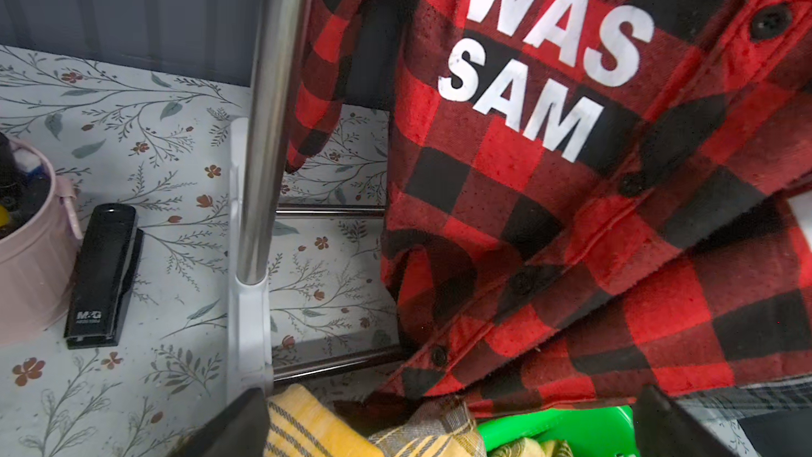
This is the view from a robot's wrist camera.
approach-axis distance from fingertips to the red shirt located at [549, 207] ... 15.8 cm
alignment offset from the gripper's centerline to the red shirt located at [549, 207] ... 6.9 cm to the right; 3.3 cm down
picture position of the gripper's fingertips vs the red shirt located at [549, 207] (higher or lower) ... lower
